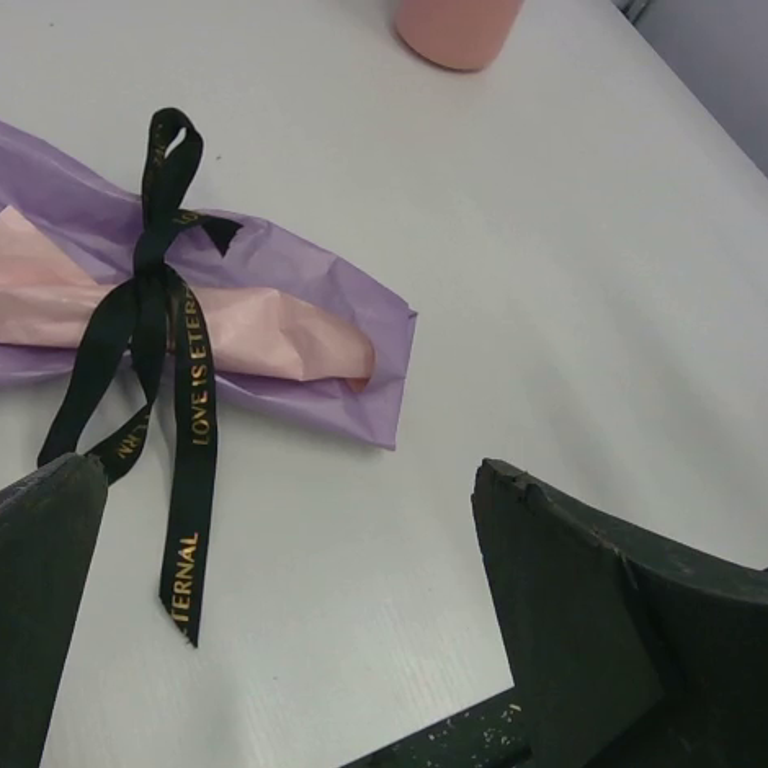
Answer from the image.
Operator: Operator question: is the black ribbon on the right of the gripper? True or false?
Robot: False.
Operator: From the wrist camera view, how far is the pink paper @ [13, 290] from the fingertips (cm)?
Robot: Distance from the fingertips to the pink paper: 25.9 centimeters.
